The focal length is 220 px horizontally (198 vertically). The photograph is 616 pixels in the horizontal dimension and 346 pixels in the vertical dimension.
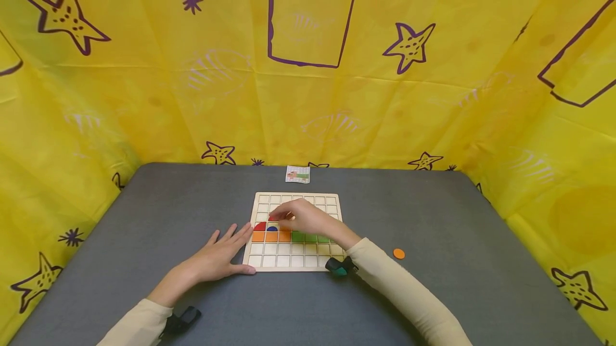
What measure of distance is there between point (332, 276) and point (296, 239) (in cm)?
11.2

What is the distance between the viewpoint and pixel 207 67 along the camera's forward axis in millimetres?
464

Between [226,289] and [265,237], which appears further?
[265,237]

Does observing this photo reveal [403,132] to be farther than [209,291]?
Yes

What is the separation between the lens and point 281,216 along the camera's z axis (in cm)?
50.5

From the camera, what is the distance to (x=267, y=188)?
61.4cm

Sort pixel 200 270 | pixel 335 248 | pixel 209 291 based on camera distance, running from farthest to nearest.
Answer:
pixel 335 248, pixel 209 291, pixel 200 270

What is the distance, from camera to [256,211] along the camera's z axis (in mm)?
556

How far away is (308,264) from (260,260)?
0.101m

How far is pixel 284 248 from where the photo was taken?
492 millimetres

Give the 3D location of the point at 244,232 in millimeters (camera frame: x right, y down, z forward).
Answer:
(-148, 149, 497)

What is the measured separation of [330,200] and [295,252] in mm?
180

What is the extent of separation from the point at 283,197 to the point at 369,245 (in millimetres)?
271

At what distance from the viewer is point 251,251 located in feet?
1.574

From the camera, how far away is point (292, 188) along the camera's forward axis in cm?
62.6

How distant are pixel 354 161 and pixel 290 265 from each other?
38.7cm

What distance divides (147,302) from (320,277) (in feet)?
0.955

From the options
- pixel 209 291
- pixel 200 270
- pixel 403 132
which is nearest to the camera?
pixel 200 270

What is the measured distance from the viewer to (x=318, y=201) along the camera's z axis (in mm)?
596

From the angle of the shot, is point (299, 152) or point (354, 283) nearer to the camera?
point (354, 283)

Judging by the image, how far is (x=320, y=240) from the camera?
0.511 meters

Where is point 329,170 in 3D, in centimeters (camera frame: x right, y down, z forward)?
(5.5, -0.5, 70.4)

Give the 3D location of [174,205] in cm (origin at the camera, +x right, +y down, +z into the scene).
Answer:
(-33.2, 9.1, 54.4)
